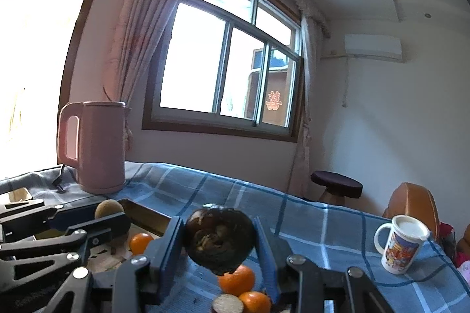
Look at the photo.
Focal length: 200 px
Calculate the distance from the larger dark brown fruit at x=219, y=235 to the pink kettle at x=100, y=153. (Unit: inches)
approx. 17.2in
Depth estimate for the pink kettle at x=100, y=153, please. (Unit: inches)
approx. 16.9in
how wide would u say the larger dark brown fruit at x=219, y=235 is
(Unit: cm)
approx. 3.9cm
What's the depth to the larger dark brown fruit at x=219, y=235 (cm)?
approx. 10.1cm
